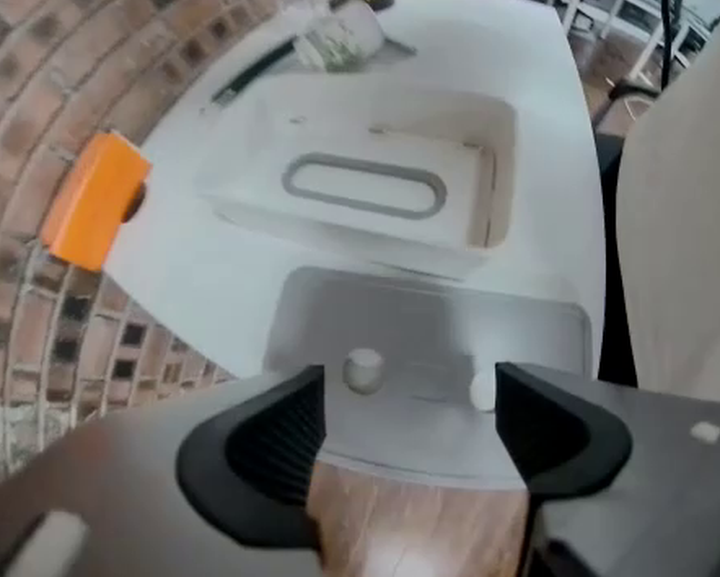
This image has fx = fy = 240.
| the grey plate seen at 434,333 observed depth | 0.154 m |
| the spot at 251,367 observed depth | 0.180 m |
| the spot at 442,198 observed depth | 0.172 m |
| the oval handle seen at 364,183 observed depth | 0.189 m |
